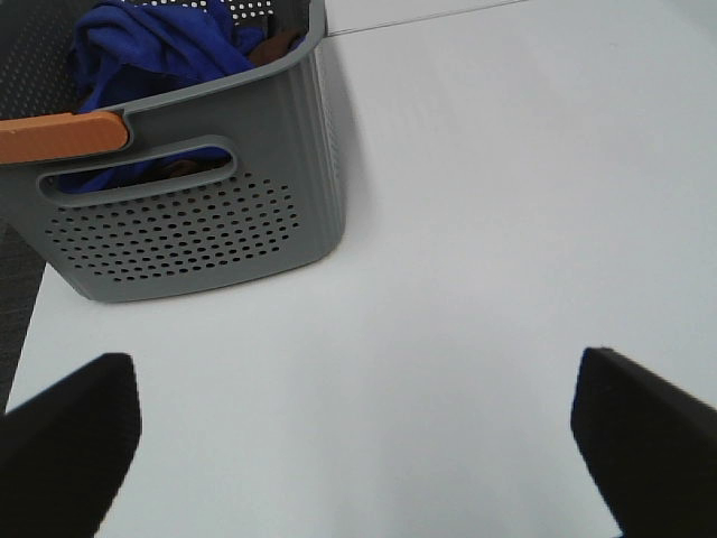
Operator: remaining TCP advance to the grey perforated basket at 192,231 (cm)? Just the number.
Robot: 27.5
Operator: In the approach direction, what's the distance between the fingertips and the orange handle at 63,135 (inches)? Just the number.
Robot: 8.2
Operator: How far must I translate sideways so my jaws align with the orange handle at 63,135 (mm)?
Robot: left: 157
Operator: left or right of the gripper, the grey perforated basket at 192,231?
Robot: left
